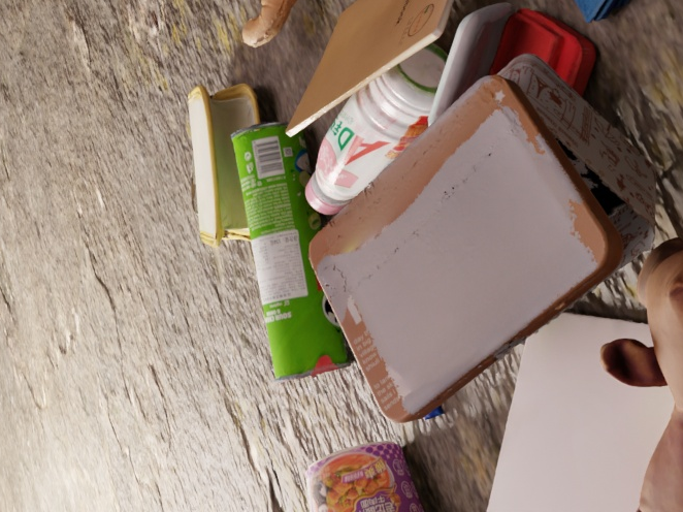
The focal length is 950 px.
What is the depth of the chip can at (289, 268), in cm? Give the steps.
Edge pixels: (263, 123), (312, 376)
Physical size parallel to the image plane ≈ 24.1 cm
Apparent size = √((312 - 263)² + (376 - 123)²) = 258 px
Distance = focal length · physical size / apparent size = 950 · 24.1 / 258 = 88.7 cm
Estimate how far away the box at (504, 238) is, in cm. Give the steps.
Edge pixels: (344, 336), (616, 129)
Physical size parallel to the image plane ≈ 20.5 cm
Apparent size = √((616 - 344)² + (336 - 129)²) = 342 px
Distance = focal length · physical size / apparent size = 950 · 20.5 / 342 = 56.9 cm
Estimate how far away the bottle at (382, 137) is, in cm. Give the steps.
Edge pixels: (306, 190), (446, 55)
Physical size parallel to the image plane ≈ 16.3 cm
Apparent size = √((446 - 306)² + (190 - 55)²) = 194 px
Distance = focal length · physical size / apparent size = 950 · 16.3 / 194 = 79.8 cm
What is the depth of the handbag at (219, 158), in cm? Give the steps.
Edge pixels: (224, 88), (232, 239)
Physical size parallel to the image plane ≈ 16.0 cm
Apparent size = √((232 - 224)² + (239 - 88)²) = 151 px
Distance = focal length · physical size / apparent size = 950 · 16.0 / 151 = 100.7 cm
